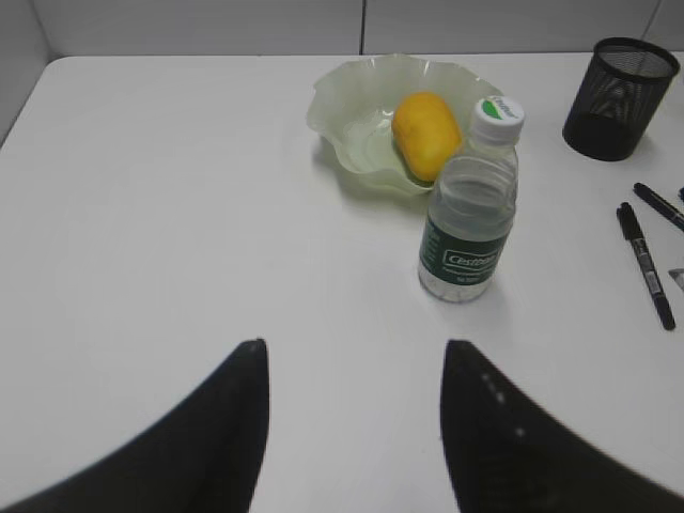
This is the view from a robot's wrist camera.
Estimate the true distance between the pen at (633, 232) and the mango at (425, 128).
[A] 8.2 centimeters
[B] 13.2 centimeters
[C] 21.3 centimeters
[C]
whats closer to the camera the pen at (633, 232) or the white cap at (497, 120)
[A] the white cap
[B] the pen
[A]
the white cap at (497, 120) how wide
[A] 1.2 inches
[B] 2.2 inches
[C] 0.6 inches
[A]
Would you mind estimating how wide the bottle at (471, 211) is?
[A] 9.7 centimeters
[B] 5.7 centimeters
[B]
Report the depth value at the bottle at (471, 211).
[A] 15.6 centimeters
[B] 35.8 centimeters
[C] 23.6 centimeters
[B]
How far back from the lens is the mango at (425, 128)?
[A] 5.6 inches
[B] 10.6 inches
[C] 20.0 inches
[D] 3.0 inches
[C]
